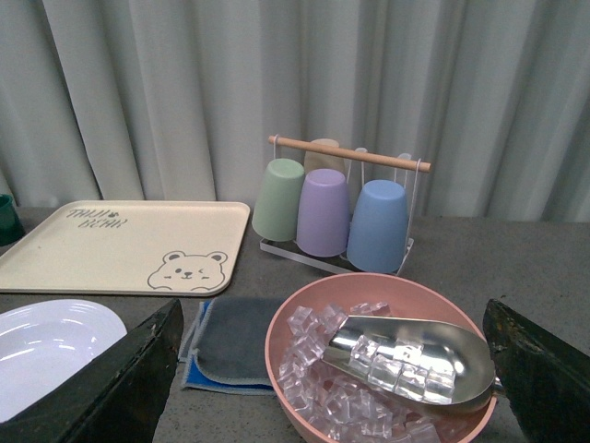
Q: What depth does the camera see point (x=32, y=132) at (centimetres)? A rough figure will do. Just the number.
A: 66
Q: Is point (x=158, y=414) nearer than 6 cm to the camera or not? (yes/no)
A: no
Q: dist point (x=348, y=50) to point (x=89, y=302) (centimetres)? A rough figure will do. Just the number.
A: 53
